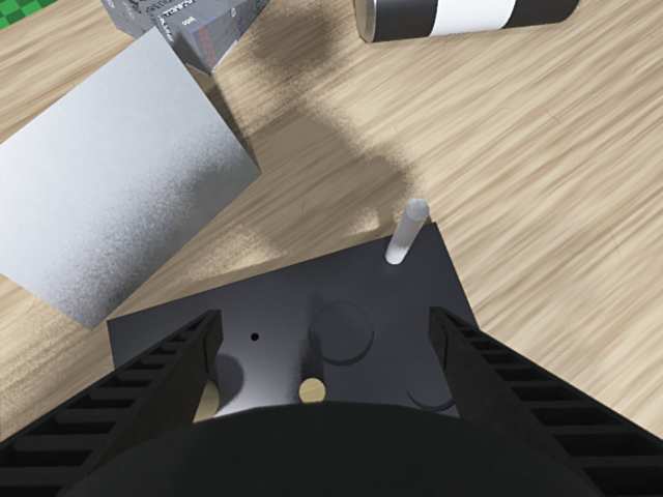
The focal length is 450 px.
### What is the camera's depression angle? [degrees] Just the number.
73

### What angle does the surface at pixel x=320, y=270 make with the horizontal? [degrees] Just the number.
0

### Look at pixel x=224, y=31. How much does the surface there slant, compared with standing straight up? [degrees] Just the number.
0

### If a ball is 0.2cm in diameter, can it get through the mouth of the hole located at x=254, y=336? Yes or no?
yes

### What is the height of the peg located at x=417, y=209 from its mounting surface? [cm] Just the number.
6.6

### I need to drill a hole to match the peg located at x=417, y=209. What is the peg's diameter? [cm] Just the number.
1.0

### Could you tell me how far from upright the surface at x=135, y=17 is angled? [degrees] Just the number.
0

